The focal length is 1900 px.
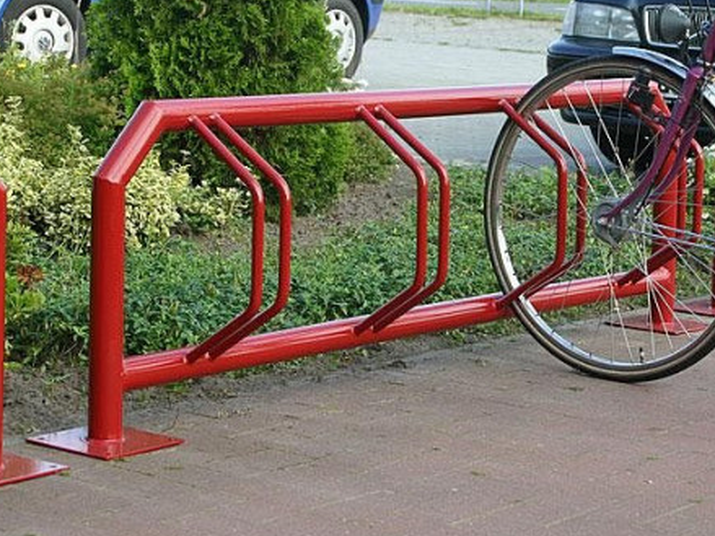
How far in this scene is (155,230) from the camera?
7.72 metres

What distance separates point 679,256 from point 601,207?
0.35 m

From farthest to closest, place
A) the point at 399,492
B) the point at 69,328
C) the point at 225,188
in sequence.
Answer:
the point at 225,188 → the point at 69,328 → the point at 399,492

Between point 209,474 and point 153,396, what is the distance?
2.85ft

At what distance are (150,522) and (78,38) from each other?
26.6ft

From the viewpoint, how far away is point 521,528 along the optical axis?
4655mm

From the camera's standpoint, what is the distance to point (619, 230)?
20.4 feet

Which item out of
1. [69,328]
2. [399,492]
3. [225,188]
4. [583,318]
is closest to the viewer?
[399,492]

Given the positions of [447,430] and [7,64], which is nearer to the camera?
[447,430]

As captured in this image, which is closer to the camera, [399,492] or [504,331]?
[399,492]

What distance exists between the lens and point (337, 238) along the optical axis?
824 cm

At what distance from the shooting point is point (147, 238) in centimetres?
779

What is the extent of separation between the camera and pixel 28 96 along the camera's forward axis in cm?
853

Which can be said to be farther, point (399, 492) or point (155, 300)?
point (155, 300)

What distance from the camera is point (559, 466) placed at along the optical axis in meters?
5.22

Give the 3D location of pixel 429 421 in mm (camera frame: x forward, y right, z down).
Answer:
(5681, 214, 457)

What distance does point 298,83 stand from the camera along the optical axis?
8.52m

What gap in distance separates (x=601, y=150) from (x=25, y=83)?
2.67 metres

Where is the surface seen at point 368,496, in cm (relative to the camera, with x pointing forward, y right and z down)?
(490, 3, 59)

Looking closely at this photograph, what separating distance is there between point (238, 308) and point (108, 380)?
4.44ft

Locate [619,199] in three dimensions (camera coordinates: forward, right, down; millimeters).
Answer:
(6199, 852, -222)

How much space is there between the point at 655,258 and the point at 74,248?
7.73 ft

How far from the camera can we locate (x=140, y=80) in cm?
835
